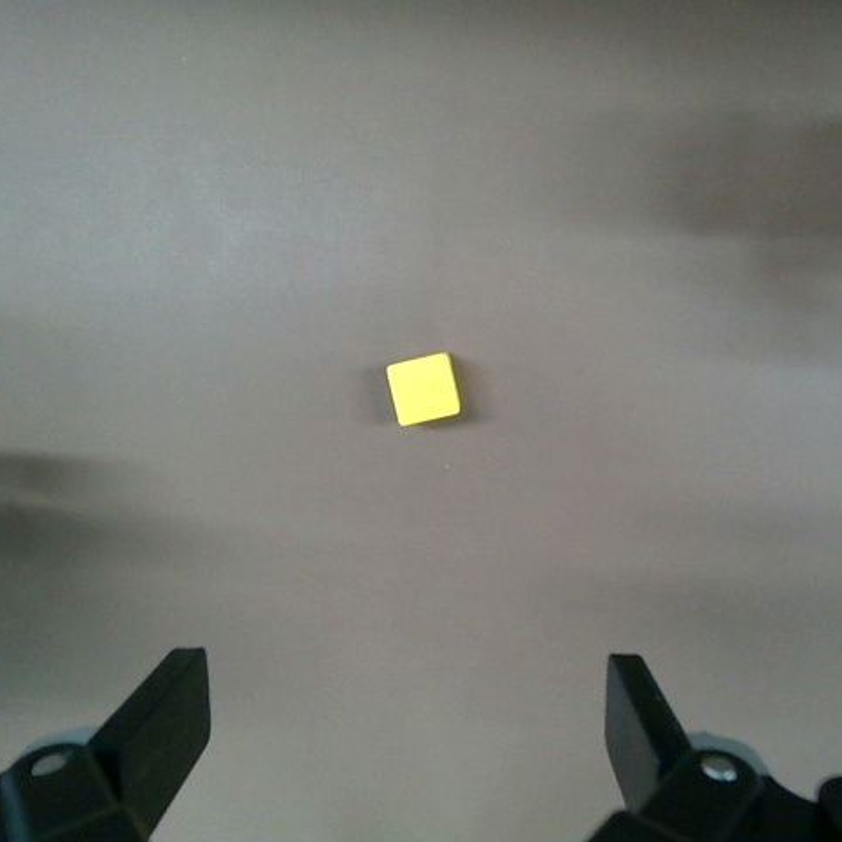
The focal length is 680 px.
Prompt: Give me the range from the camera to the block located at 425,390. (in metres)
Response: around 0.537 m

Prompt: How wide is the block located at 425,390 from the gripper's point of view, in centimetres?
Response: around 5.5 cm

